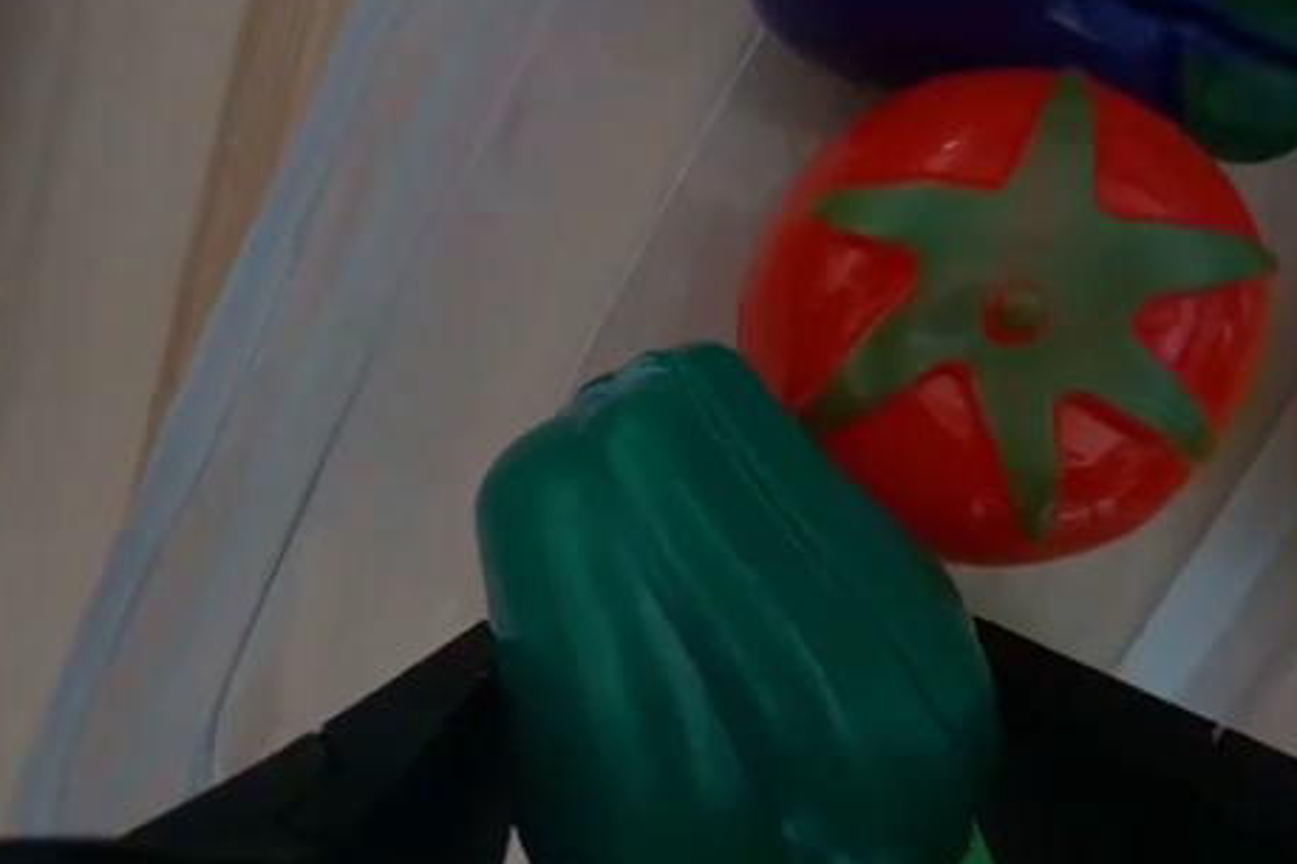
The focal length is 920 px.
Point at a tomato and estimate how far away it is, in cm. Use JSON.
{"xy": [1006, 296], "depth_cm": 8.3}
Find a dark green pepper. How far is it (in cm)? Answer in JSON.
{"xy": [749, 681], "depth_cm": 6.8}
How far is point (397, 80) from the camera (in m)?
0.12
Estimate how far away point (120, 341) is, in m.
0.13
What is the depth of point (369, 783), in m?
0.07
